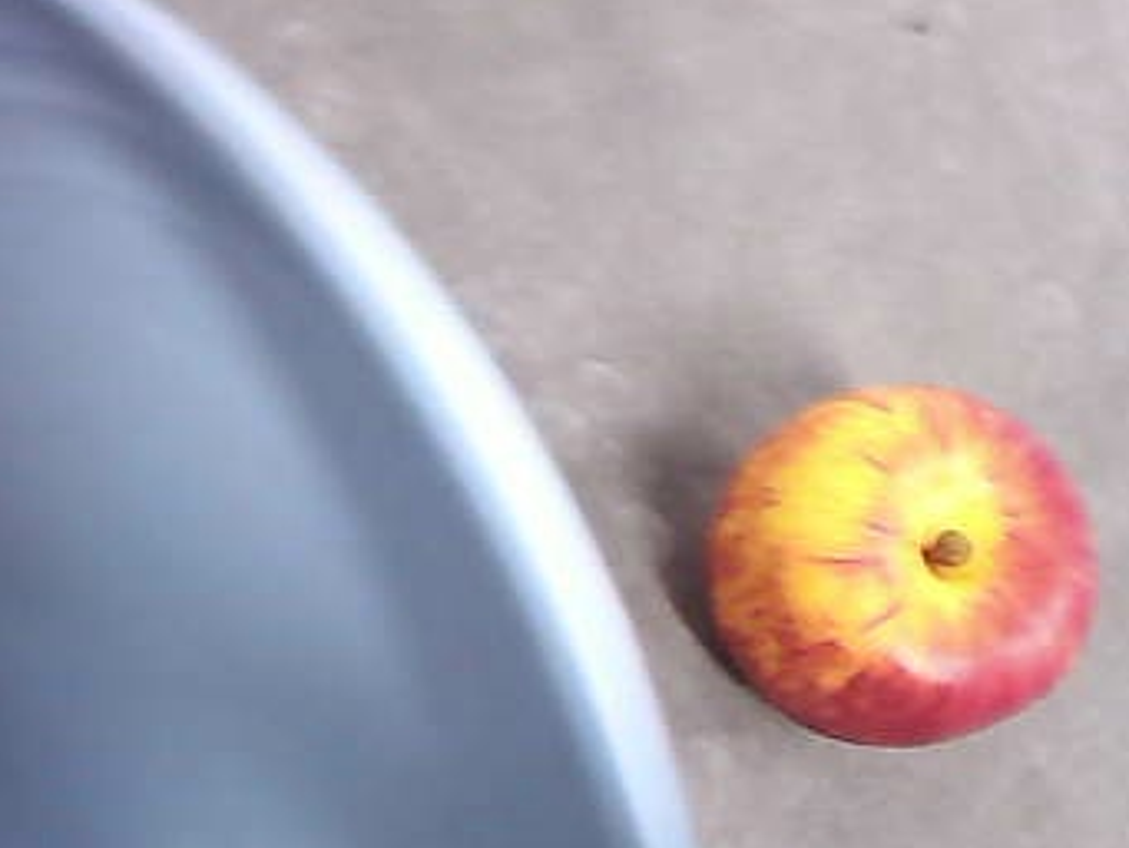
> I need to know whether the apple is too wide for fingers that open to 6 inches. Is it?
(1) No
(2) Yes
(1)
> To reach the apple, does the plate near 94,554 need to go left or right, judging by the image?
(1) left
(2) right
(2)
> If someone dragged the apple to the plate near 94,554, would that drag bring the object closer to the camera or farther from it?
(1) farther
(2) closer
(2)
